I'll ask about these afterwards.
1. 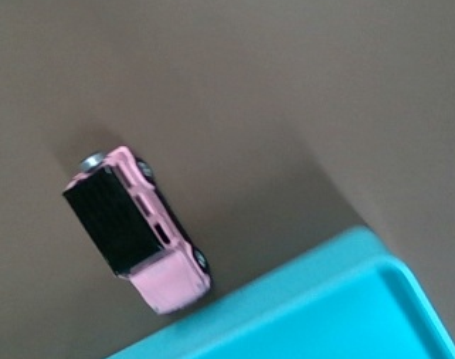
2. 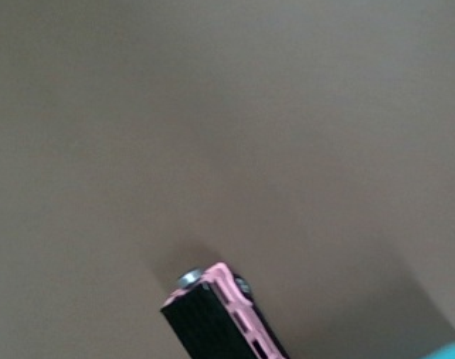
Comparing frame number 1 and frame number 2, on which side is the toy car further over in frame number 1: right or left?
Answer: Left
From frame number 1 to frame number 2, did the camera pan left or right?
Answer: Left
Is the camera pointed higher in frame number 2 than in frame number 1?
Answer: Yes
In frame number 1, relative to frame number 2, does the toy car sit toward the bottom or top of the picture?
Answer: Top
